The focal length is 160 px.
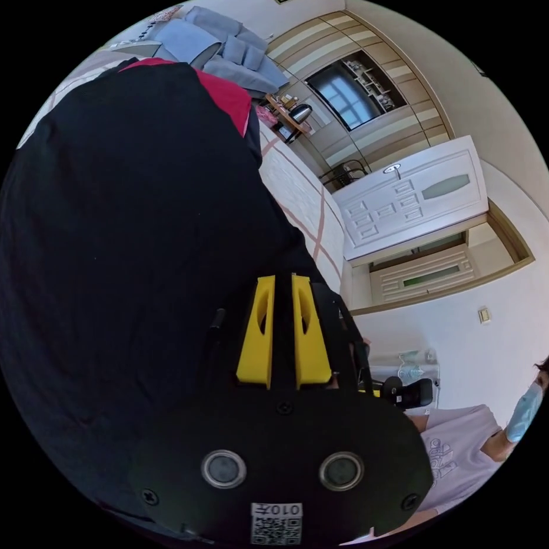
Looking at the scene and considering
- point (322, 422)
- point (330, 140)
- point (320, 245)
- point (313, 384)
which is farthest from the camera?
point (330, 140)

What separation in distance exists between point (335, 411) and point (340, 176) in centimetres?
277.7

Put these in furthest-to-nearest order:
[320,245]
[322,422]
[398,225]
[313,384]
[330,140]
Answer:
[330,140]
[398,225]
[320,245]
[313,384]
[322,422]

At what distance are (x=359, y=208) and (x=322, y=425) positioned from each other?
7.005 ft

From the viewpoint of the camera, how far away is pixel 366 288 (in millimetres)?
2738

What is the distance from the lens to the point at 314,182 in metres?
0.431

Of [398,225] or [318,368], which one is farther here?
[398,225]

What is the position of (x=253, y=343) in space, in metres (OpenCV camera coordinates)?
(-0.010, 0.033, 0.074)

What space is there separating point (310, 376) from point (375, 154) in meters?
3.710

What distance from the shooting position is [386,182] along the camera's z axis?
1.380 meters

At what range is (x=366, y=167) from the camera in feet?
7.714

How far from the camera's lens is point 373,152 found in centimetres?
228.2

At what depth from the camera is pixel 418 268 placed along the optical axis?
2352mm

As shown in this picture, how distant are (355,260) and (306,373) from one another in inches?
100.06

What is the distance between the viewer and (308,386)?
0.058m

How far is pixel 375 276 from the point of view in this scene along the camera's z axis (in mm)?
2944

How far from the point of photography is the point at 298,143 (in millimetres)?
2386

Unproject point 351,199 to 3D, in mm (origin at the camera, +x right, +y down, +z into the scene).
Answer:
(897, -890, 1694)

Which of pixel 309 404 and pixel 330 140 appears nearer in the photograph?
pixel 309 404

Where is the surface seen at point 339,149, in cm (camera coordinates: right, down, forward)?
(123.0, -240.9, 247.3)

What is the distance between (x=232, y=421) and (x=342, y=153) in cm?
367.3

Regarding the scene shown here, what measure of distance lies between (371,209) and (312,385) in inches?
83.97

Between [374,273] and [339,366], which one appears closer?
[339,366]
